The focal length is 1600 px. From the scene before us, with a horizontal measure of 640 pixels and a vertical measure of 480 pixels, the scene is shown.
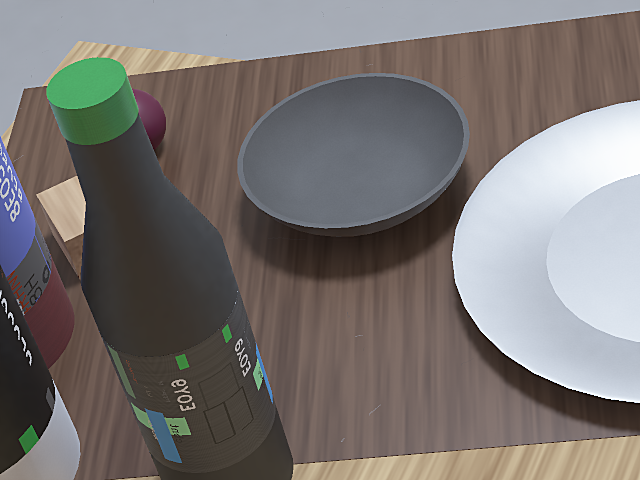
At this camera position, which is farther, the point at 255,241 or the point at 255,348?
the point at 255,241

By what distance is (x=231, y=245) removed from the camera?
85.2cm

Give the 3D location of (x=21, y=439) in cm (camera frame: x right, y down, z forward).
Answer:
(-13.3, 8.9, 71.1)

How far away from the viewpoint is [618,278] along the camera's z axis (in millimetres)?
775

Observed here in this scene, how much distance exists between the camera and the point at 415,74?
928 millimetres

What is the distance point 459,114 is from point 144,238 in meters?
0.282

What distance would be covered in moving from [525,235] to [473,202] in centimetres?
3.3

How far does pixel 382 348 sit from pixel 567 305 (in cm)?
9.1

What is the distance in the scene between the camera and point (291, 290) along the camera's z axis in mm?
818

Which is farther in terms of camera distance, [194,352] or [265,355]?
[265,355]

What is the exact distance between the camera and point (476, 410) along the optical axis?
0.737 m

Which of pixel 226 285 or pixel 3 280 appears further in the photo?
pixel 3 280

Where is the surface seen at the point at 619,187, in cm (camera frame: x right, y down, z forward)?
(15.4, -2.7, 82.1)

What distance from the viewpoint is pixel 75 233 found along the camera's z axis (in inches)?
32.91

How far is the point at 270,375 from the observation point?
778 mm

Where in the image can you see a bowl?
[354, 154]

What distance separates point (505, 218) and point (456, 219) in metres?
0.033

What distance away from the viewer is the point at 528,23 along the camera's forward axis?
2.261 meters
